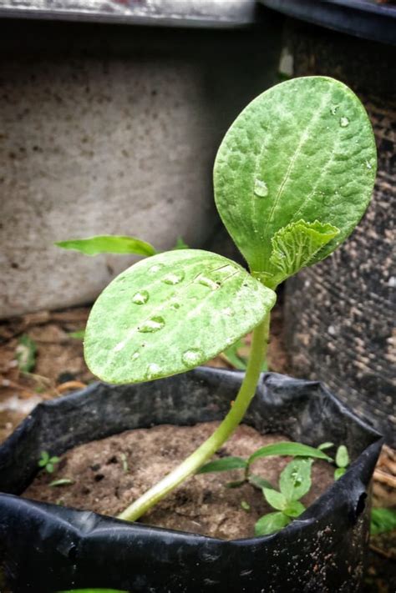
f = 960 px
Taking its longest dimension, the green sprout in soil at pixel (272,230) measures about 12 centimeters.
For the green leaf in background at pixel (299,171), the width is 4 centimeters.
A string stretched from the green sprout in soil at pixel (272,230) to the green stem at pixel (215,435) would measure 6 centimeters.
